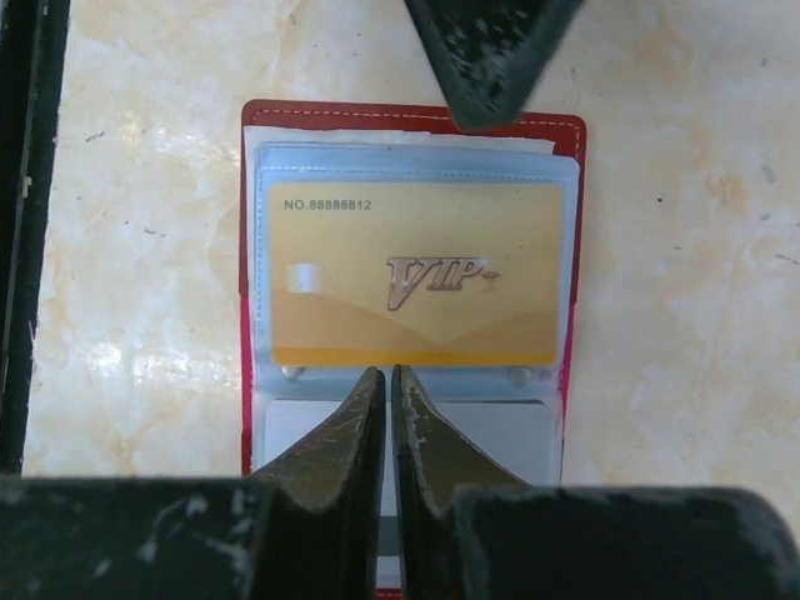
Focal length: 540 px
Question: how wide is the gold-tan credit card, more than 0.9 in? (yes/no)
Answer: Yes

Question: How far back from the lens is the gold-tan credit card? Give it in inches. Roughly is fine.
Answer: 6 in

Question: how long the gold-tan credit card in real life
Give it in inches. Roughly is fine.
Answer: 3 in

